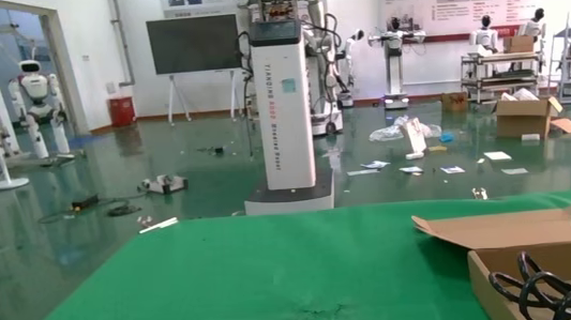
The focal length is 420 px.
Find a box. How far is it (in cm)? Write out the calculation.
Location: (520, 118)
Endpoints: (498, 120), (550, 118)
Apparent span = sqrt((550 - 498)**2 + (120 - 118)**2) = 52 px
Physical span ~ 48.9 cm
Depth = focal length * physical span / apparent span = 420 * 48.9 / 52 = 395.0 cm
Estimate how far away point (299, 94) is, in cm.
223.6
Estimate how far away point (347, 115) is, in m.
5.678
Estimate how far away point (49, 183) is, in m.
3.937
